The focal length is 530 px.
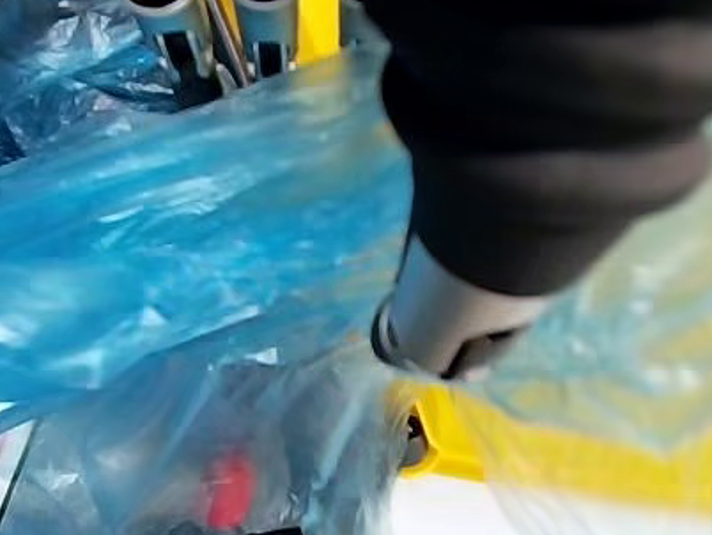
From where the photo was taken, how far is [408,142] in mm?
62

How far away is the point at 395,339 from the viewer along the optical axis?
0.313 ft

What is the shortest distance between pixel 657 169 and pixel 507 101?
18 millimetres

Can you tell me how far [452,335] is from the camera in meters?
0.09

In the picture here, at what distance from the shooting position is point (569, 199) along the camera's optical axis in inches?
2.29

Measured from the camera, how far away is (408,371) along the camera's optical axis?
101 mm

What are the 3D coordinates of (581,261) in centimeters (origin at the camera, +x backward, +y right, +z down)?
(-6.9, 2.9, -0.1)

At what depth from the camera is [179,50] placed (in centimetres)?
14.2

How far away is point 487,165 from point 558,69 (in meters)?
0.01

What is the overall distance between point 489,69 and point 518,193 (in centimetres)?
1.4

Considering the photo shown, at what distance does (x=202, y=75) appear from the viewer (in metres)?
0.16

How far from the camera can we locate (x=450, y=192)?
0.203 feet

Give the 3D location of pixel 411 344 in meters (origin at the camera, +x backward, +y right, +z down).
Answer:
(-0.093, 0.010, 0.013)

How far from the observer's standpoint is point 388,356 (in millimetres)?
102

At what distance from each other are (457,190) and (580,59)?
0.02m

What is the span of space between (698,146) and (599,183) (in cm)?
1.2

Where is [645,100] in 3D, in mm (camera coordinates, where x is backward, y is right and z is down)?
(-50, 26, -15)
